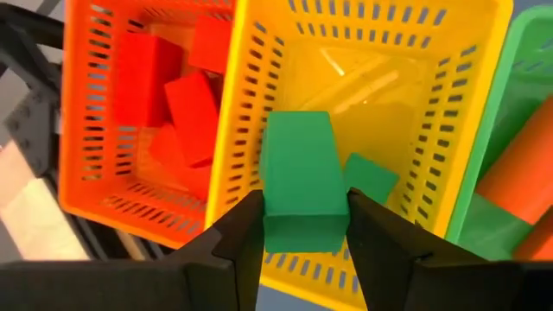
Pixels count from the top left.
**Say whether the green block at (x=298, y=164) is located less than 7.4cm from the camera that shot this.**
no

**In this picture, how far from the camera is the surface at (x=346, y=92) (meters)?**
Close to 0.183m.

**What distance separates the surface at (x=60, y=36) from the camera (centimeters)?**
I'd say 24.9cm.

